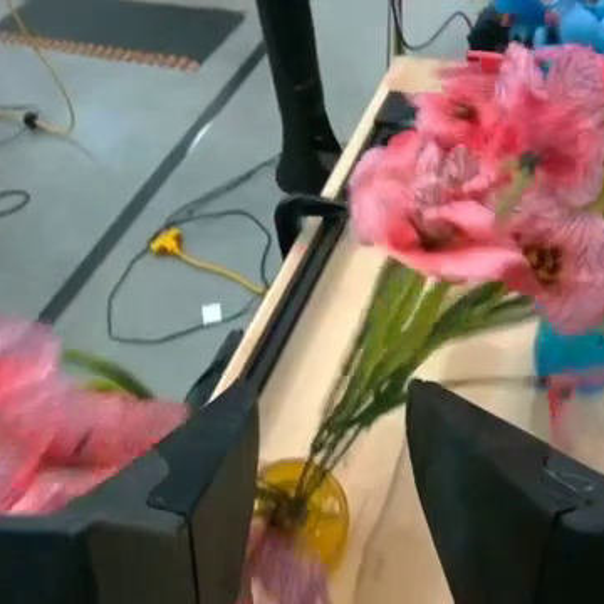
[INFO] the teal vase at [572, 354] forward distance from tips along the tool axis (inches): 9.9
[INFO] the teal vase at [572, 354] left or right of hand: right
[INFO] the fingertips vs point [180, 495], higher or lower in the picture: higher
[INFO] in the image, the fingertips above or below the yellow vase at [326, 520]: above
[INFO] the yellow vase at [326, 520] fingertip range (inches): 11.0
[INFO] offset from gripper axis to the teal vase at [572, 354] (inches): right by 7.6, down by 4.2
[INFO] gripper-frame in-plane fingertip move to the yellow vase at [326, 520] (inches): right by 0.6, down by 7.9
